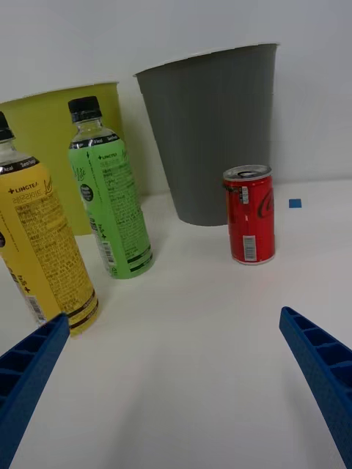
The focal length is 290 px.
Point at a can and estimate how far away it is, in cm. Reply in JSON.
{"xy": [250, 213], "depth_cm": 30.4}
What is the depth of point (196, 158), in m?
0.399
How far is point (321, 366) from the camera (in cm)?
10.3
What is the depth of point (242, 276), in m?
0.322
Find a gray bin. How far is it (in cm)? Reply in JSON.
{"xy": [212, 131], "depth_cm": 37.6}
